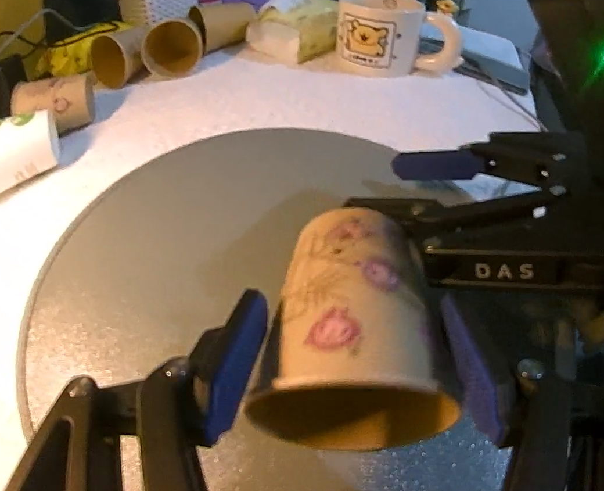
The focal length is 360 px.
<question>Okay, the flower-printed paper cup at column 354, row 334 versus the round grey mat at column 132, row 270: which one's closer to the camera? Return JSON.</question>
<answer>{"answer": "flower-printed paper cup"}</answer>
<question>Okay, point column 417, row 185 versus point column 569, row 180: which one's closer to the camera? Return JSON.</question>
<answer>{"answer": "point column 569, row 180"}</answer>
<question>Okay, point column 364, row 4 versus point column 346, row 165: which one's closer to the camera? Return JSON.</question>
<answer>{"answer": "point column 346, row 165"}</answer>
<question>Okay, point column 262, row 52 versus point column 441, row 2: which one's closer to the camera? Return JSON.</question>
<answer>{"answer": "point column 441, row 2"}</answer>
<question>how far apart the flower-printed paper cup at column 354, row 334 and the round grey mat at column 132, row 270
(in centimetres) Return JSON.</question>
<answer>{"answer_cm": 15.2}</answer>
